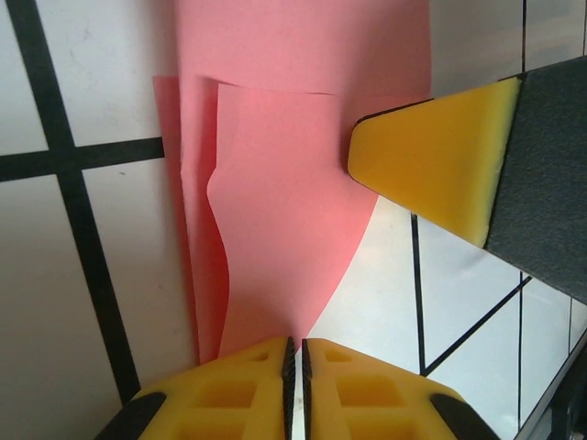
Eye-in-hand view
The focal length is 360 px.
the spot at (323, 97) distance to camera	9.5 centimetres.
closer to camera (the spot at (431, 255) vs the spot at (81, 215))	The spot at (81, 215).
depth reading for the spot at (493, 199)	7.5 centimetres.
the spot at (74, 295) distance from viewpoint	6.4 centimetres.
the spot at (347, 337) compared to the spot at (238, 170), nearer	The spot at (238, 170).
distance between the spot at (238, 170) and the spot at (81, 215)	3.3 centimetres.
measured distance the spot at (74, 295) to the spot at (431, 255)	11.8 centimetres.
